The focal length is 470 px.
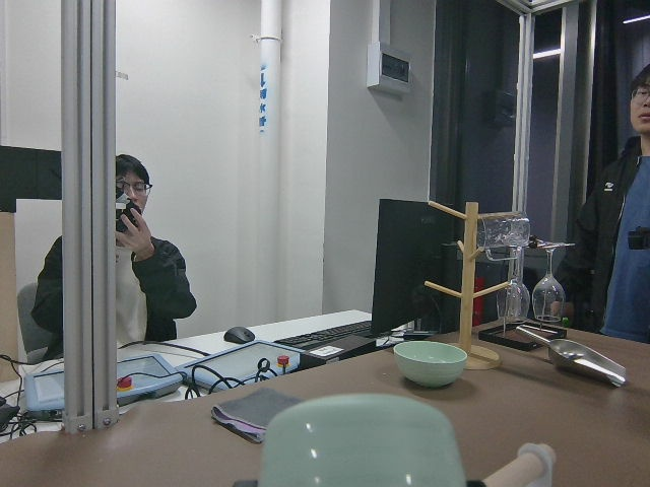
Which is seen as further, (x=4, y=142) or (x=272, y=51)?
(x=272, y=51)

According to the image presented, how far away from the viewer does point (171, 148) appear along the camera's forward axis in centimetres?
268.5

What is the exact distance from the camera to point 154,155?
262.7cm

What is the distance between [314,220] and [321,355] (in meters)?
1.60

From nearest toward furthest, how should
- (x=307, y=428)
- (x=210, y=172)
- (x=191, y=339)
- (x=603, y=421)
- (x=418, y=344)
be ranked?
1. (x=307, y=428)
2. (x=603, y=421)
3. (x=418, y=344)
4. (x=191, y=339)
5. (x=210, y=172)

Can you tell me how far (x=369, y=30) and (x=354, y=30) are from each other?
12.3 cm

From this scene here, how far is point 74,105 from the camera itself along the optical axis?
2.018 ft

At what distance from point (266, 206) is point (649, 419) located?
7.640ft

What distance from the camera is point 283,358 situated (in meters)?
1.16

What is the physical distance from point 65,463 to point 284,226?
7.665 feet

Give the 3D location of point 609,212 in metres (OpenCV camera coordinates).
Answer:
(1.019, -0.121, 1.690)

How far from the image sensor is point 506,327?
4.119 ft

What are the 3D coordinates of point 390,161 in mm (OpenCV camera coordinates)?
(409, -533, 2978)

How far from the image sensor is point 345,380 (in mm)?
876

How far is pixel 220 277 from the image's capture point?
297.7cm

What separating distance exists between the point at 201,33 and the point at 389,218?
2.18 m

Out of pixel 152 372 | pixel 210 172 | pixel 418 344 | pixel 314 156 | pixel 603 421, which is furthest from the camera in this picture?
pixel 210 172

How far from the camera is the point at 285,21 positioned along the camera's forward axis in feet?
9.18

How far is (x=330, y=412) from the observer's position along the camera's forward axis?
124mm

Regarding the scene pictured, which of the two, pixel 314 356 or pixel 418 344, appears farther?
pixel 314 356

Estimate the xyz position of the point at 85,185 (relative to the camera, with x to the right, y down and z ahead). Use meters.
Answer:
(-0.317, -0.081, 0.625)

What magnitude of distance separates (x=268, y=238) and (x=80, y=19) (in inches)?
88.70

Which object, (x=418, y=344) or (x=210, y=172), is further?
(x=210, y=172)
